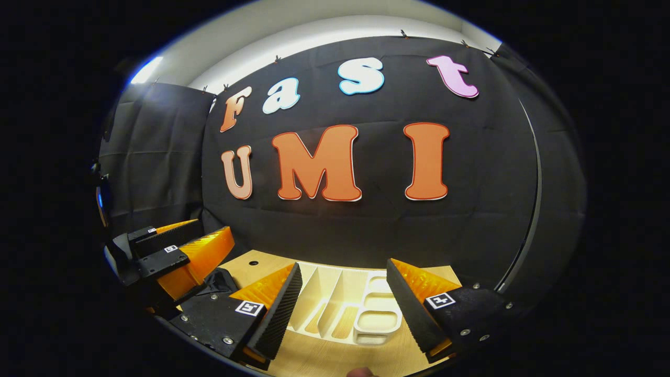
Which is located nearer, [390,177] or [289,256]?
[390,177]

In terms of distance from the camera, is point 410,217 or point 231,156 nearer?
point 410,217

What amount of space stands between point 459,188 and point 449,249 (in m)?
0.293

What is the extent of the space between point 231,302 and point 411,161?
0.577 meters

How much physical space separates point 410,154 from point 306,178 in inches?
15.28

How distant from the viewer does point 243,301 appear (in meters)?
0.069

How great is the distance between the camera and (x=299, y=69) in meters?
0.595

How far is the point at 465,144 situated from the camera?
439 millimetres

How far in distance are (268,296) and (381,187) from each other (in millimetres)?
525

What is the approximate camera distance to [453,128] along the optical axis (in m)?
0.438

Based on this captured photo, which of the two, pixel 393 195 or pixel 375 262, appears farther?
pixel 375 262

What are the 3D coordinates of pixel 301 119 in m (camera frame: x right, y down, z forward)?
(-0.139, -0.335, 0.604)

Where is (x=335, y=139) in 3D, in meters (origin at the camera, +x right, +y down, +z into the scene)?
(-0.003, -0.215, 0.566)

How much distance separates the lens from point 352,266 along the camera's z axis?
0.696 metres

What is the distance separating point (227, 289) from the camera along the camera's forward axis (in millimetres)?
412

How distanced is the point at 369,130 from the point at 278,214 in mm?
552

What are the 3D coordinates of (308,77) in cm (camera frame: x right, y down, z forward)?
(-12.6, -58.7, 58.1)

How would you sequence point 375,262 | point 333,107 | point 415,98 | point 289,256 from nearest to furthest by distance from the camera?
1. point 415,98
2. point 333,107
3. point 375,262
4. point 289,256

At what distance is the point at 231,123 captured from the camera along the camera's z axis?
0.759 meters

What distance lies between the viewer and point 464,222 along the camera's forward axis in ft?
1.655

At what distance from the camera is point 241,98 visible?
28.57 inches

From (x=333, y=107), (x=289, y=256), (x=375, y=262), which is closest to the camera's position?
(x=333, y=107)

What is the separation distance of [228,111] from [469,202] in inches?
53.04
